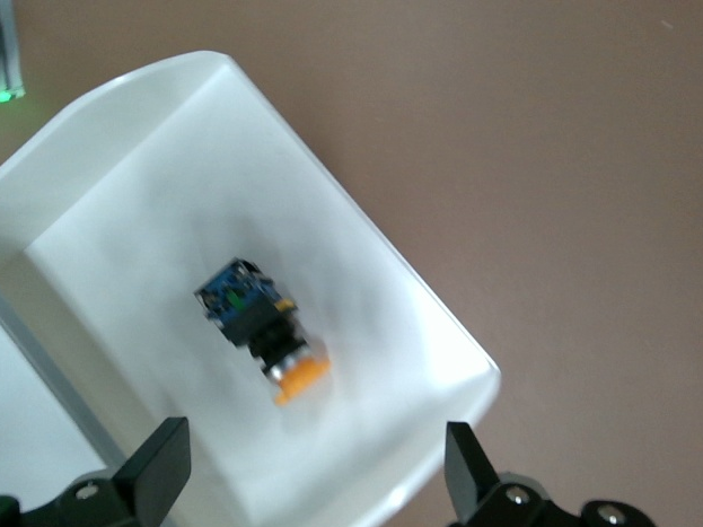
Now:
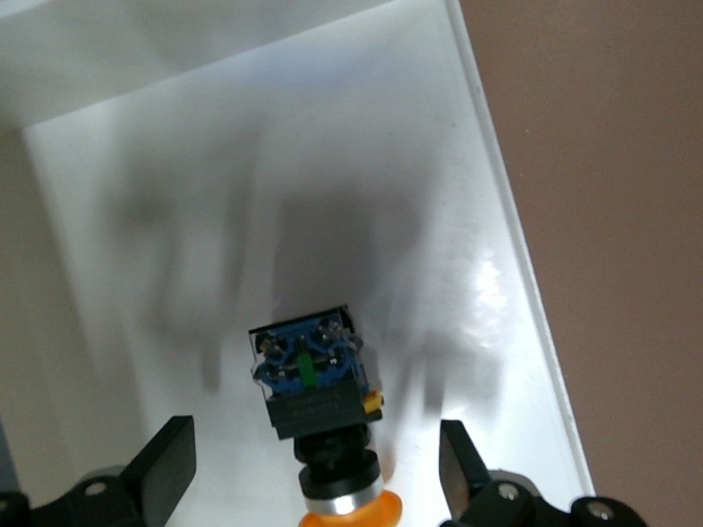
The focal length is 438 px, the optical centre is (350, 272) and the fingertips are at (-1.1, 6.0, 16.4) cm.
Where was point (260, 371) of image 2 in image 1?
[210, 314]
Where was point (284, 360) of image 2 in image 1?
[221, 301]
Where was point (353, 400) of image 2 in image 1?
[268, 305]
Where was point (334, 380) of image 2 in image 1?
[253, 298]
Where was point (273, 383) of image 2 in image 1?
[220, 317]
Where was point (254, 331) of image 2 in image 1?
[197, 293]
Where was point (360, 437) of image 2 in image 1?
[283, 325]
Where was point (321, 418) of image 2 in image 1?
[254, 324]
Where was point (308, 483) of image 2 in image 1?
[264, 364]
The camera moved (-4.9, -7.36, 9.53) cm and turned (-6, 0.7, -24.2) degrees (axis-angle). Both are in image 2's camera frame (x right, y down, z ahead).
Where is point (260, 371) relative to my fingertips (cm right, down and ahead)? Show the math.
Same point in image 1: (210, 314)
Lens distortion: small
Corrected for the turn = (210, 314) rotated by (6, -0.7, 24.2) degrees = (208, 207)
Parallax in y = 207 - 371 = -164 px
Pixels from centre = 207 - 272 = -65 px
Depth = (focal length × move down - pixels from centre × move ahead) / parallax = (438 × (-7.36) - (-65) × 9.53) / (-164) = (-3223.68 - (-619.45)) / (-164) = -2604.23 / (-164) = 15.9 cm
Right of the camera = (x - centre x) × depth / focal length = (260 - 350) × 15.9 / 438 = -3.3 cm
Down from the camera = (y - centre y) × depth / focal length = (371 - 272) × 15.9 / 438 = 3.6 cm
From the fingertips = (right, down, depth) - fingertips = (-3.3, 3.6, 15.9) - (-1.1, 6.0, 16.4) = (-2.2, -2.4, -0.5) cm
Between the fingers? no
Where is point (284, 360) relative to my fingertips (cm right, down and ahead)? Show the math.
Same point in image 1: (221, 301)
Lens distortion: small
Corrected for the turn = (221, 301) rotated by (6, -0.7, 24.2) degrees = (224, 199)
Parallax in y = 199 - 360 = -161 px
Pixels from centre = 199 - 272 = -73 px
Depth = (focal length × move down - pixels from centre × move ahead) / parallax = (438 × (-7.36) - (-73) × 9.53) / (-161) = (-3223.68 - (-695.69)) / (-161) = -2527.99 / (-161) = 15.7 cm
Right of the camera = (x - centre x) × depth / focal length = (284 - 350) × 15.7 / 438 = -2.4 cm
Down from the camera = (y - centre y) × depth / focal length = (360 - 272) × 15.7 / 438 = 3.2 cm
From the fingertips = (right, down, depth) - fingertips = (-2.4, 3.2, 15.7) - (-1.1, 6.0, 16.4) = (-1.3, -2.8, -0.7) cm
Between the fingers? no
